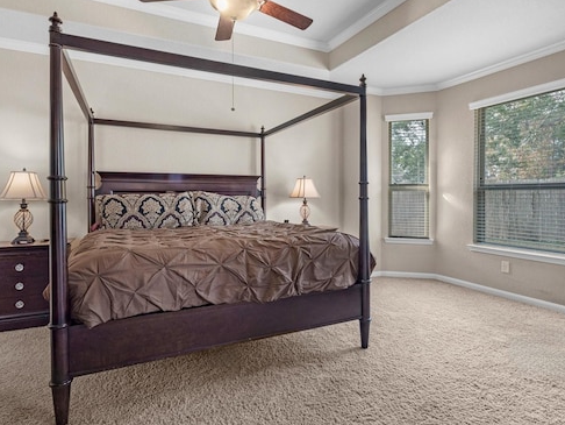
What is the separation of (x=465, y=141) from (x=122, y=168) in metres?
3.99

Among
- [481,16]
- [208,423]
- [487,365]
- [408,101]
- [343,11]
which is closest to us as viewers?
[208,423]

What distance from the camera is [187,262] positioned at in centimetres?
196

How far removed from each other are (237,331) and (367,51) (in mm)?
2896

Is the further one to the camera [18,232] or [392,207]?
[392,207]

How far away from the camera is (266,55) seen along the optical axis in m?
3.67

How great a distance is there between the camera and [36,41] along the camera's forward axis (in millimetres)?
3346

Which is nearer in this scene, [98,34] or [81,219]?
[98,34]

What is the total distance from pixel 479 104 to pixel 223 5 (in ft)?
10.6

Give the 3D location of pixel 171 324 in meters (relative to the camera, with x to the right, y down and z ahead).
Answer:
(-0.59, 0.59, 1.94)

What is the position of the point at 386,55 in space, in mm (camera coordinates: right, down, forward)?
(1080, -1631, 3530)

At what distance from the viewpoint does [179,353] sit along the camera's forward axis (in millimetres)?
1969

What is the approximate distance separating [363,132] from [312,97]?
2.50 meters

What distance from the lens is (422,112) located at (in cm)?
461

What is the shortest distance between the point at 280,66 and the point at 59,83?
2623 millimetres

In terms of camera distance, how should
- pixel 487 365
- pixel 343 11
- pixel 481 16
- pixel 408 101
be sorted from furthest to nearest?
pixel 408 101 → pixel 343 11 → pixel 481 16 → pixel 487 365

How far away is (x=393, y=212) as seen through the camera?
486cm

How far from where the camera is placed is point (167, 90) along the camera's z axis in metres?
4.01

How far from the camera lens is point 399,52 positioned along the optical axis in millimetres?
3466

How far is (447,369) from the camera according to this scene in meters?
2.27

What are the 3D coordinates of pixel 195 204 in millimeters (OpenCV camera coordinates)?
(-912, -97, 3770)

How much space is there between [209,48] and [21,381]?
9.88ft
